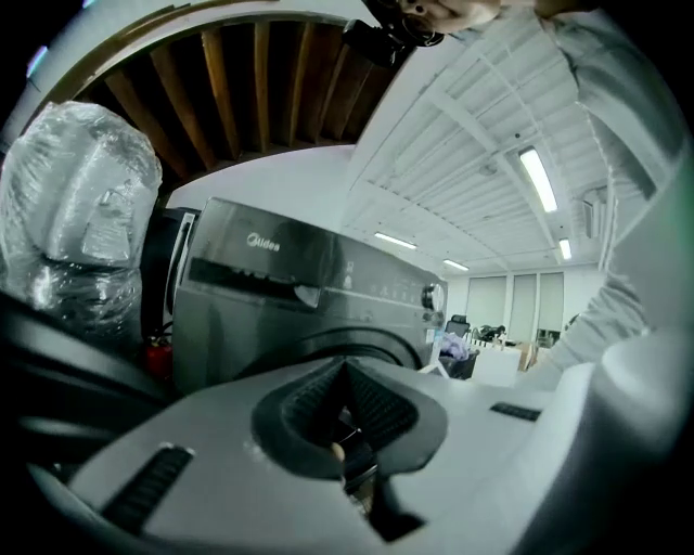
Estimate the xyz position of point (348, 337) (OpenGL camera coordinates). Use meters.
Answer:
(0.006, -0.104, -0.265)

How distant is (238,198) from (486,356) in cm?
395.7

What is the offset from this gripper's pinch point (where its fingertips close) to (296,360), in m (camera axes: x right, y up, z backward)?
(-0.081, -0.072, -0.113)

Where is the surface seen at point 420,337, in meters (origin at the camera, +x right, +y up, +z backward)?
(0.172, -0.141, -0.343)

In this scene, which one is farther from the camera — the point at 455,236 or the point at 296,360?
the point at 455,236

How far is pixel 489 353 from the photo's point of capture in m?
2.012

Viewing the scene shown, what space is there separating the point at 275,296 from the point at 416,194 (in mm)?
2914

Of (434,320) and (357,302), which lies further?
(434,320)

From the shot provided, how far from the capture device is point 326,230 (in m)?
0.252

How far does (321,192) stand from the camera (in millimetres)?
1583

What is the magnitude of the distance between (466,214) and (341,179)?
2416 millimetres

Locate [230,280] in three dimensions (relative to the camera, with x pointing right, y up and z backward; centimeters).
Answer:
(-15.2, -0.5, -19.1)

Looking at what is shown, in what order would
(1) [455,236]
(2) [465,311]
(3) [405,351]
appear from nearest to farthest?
(3) [405,351]
(1) [455,236]
(2) [465,311]

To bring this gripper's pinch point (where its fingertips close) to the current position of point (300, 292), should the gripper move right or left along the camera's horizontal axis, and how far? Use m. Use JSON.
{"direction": "left", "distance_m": 0.071}

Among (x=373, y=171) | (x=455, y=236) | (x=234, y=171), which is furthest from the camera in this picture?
(x=455, y=236)

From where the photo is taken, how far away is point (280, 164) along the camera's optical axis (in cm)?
138.0

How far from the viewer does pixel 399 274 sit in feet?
1.035

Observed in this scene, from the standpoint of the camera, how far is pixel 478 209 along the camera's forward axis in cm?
224.6

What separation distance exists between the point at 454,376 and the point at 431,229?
342.0cm

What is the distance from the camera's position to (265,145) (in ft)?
3.905

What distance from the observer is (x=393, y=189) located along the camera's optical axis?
2.451 meters

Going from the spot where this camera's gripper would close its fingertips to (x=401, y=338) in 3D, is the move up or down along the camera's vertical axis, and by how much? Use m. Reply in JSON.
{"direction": "down", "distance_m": 0.076}

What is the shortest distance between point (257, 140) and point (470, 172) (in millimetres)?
2481

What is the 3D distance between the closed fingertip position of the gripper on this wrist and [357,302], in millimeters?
156

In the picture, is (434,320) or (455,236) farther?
(455,236)

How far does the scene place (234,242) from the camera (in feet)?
0.645

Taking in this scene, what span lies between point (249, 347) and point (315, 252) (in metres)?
0.164
